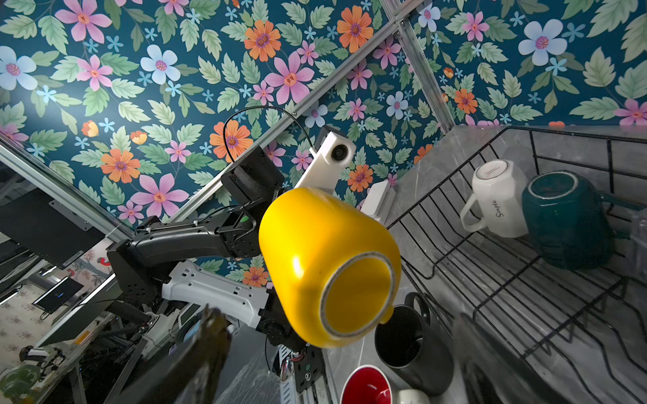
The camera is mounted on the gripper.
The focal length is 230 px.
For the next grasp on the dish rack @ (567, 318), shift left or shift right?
right

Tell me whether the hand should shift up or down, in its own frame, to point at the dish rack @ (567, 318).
down

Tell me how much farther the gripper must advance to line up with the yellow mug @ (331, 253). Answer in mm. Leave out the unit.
33

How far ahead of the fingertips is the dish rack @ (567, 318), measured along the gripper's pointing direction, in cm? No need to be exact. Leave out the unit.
13

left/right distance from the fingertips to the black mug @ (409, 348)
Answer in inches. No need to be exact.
5 right

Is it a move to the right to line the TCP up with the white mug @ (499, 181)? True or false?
true

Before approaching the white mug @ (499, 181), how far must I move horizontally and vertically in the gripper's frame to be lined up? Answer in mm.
251 right, 52 down

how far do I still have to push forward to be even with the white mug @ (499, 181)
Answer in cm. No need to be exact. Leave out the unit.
26

